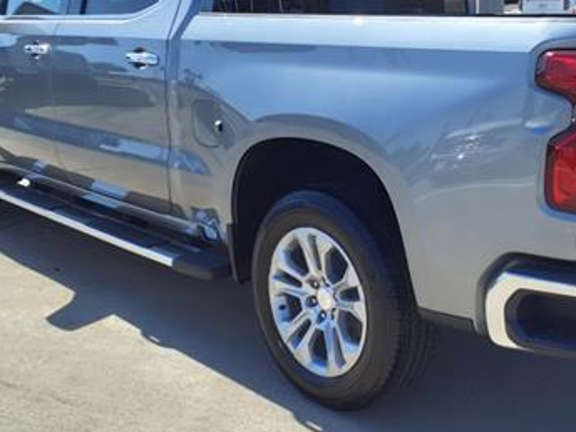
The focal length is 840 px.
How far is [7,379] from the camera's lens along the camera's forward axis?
3.83 meters

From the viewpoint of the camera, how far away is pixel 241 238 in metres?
3.66

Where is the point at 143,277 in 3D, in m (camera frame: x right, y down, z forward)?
(-0.84, 0.35, 5.02)

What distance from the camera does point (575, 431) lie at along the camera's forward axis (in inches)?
124

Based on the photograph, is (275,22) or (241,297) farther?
(241,297)

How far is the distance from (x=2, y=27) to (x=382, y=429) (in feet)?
11.0

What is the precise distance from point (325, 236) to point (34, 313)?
2.06 meters

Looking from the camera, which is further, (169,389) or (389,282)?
(169,389)

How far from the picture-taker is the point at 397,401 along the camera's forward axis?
341 cm

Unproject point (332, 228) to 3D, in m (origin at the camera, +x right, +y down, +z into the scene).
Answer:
(0.16, 0.05, 3.07)

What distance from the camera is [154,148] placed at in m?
3.93

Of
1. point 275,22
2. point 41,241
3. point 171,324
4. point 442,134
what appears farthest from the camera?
point 41,241

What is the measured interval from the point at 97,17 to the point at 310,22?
5.11ft

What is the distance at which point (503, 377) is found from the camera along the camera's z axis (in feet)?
11.8

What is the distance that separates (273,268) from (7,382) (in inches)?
51.3

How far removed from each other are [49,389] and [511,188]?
2.27 metres

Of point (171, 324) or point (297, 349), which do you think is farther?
point (171, 324)

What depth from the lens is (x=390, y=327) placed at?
117 inches

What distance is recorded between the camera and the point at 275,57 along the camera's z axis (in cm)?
319

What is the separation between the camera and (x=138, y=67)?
153 inches

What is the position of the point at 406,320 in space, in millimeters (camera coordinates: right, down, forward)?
(423, 375, 2987)

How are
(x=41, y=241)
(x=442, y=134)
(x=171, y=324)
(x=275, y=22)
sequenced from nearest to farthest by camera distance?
(x=442, y=134)
(x=275, y=22)
(x=171, y=324)
(x=41, y=241)

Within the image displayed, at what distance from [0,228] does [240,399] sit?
10.5 ft
